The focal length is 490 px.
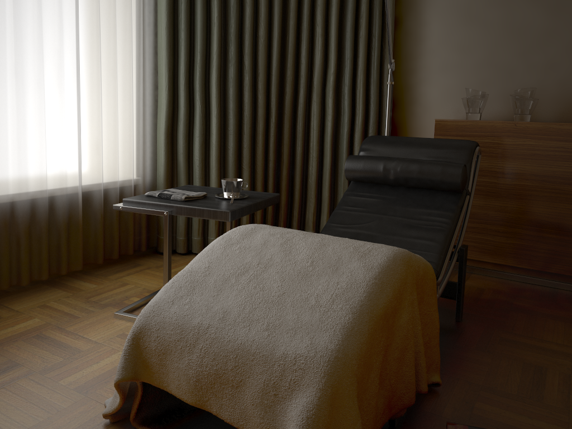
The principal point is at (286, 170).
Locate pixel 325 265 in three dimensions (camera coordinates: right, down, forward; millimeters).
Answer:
(111, 264, 1371)

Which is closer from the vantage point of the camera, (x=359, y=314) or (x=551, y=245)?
(x=359, y=314)

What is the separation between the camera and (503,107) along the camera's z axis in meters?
3.15

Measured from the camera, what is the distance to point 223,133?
3093 millimetres

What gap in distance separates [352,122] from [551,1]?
1385 mm

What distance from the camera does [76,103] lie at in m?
2.53

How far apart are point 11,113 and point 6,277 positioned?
2.51 feet

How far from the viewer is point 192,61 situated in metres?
3.02

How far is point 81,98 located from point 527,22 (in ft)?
8.71

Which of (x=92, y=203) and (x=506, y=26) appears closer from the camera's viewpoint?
(x=92, y=203)

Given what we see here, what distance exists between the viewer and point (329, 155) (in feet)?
10.7

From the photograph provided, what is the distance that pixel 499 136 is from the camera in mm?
2766

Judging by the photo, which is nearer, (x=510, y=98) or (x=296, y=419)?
(x=296, y=419)

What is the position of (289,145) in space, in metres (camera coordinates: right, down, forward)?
(0.02, -0.16, 3.22)

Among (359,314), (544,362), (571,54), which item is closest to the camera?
(359,314)

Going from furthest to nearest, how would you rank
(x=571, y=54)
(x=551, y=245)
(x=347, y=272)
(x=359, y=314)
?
(x=571, y=54)
(x=551, y=245)
(x=347, y=272)
(x=359, y=314)

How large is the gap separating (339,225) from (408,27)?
1809 mm

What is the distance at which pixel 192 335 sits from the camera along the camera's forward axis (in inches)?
48.6

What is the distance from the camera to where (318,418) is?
3.35ft

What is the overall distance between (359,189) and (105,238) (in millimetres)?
1465

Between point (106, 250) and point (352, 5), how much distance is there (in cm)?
213

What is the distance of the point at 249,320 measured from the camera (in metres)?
1.22

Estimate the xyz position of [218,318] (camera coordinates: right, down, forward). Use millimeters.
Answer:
(-171, 376, 1252)
